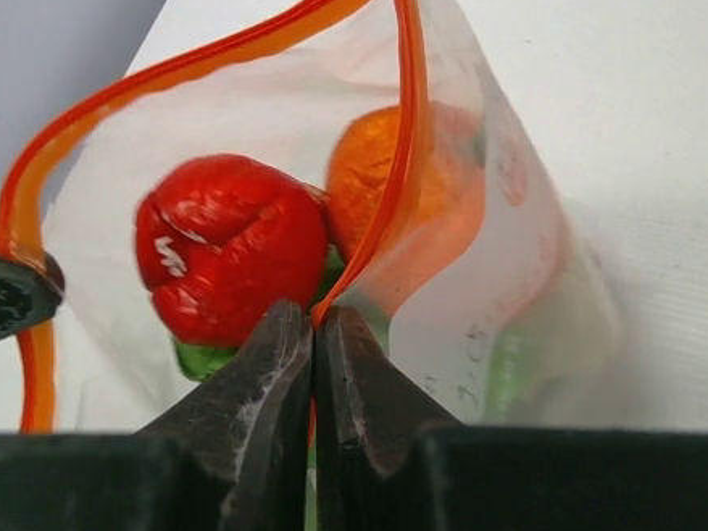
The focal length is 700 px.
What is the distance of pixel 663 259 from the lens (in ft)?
1.254

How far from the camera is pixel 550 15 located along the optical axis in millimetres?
488

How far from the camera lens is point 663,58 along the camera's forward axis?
434mm

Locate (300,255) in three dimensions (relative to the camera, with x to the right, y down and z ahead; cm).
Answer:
(-1.4, -0.3, 17.8)

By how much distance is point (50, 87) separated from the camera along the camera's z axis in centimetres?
68.4

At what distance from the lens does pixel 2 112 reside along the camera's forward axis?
649 mm

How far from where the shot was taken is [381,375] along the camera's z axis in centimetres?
10.3

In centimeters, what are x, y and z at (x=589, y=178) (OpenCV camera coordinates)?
(14.1, -5.3, 42.2)

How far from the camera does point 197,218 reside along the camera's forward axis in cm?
17.9

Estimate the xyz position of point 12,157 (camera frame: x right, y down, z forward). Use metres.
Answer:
(-0.337, -0.107, 0.664)

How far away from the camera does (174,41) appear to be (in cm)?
69.4

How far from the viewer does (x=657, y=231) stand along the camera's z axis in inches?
15.35

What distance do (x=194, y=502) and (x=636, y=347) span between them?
0.364m

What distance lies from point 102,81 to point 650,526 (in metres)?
0.780

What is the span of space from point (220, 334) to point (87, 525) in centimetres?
14.6

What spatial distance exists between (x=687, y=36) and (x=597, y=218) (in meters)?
0.134

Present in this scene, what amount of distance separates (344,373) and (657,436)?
7.0 centimetres
